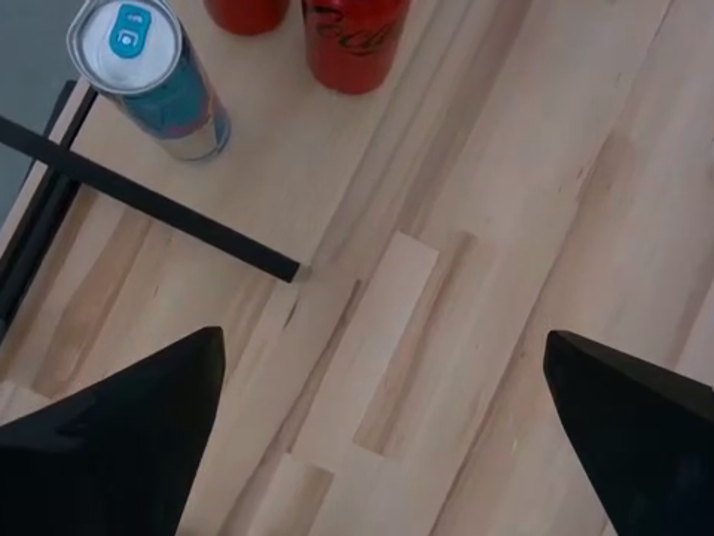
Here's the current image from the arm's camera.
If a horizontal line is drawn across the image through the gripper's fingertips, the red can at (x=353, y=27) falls above it.
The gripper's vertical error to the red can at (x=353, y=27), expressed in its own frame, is 0.09 m up.
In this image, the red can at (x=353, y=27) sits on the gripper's left.
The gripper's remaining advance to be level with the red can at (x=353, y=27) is 0.20 m.
